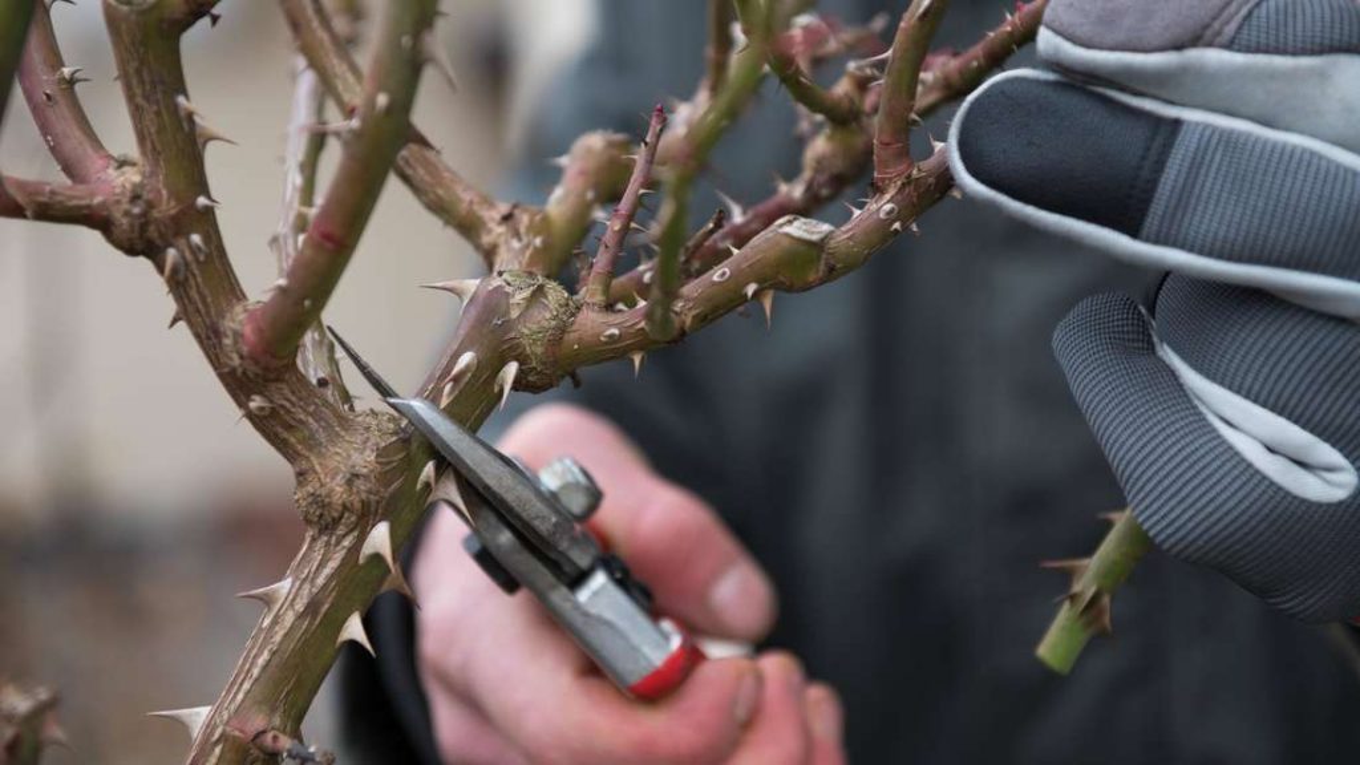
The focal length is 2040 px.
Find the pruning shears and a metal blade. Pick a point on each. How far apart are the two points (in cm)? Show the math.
Pruning shears: at (551, 550), depth ≈ 40.2 cm
Metal blade: at (505, 488), depth ≈ 38.1 cm
Gap in the image plane ≈ 1.5 cm
Depth gap = 40.2 − 38.1 = 2.1 cm
Straight-line distance = √(gap in the image plane² + depth gap²) = √(1.5² + 2.1²) = 2.6 cm
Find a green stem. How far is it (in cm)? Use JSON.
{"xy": [1092, 593], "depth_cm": 40.2}
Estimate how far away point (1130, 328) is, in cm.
39.1
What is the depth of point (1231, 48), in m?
0.353
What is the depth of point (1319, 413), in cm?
36.7
